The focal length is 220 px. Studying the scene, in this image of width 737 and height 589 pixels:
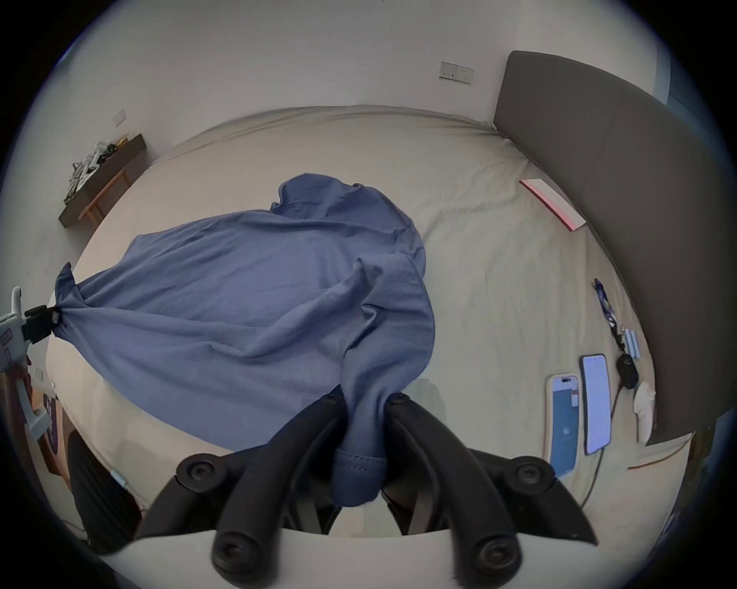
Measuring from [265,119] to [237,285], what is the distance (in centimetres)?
101.8

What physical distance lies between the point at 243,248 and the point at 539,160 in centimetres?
99.9

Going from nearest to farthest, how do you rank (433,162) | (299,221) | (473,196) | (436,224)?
(299,221), (436,224), (473,196), (433,162)

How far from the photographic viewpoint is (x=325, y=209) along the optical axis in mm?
311

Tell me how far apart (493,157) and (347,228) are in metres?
0.624

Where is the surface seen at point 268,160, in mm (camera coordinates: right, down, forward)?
(-276, -371, 487)

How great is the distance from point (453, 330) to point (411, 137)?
641 millimetres

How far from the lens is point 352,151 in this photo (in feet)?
1.637

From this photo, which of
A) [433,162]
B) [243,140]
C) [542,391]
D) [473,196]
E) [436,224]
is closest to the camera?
[542,391]

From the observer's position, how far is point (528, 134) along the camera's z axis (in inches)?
22.62

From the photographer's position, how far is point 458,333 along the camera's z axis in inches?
9.87

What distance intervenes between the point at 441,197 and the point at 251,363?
424mm

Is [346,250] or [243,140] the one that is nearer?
[346,250]

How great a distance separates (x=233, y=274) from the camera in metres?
0.261

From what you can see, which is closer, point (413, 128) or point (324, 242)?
point (324, 242)

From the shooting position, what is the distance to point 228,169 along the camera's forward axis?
1.572 feet

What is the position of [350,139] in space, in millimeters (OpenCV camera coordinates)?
(-55, -471, 550)

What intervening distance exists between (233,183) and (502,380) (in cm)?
66.4

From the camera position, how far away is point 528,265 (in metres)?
0.310

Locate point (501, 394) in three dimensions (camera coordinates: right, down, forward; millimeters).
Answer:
(157, 118, 210)

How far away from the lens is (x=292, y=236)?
297 millimetres

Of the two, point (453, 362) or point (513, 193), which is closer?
point (453, 362)

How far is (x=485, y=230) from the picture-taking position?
34.9 cm
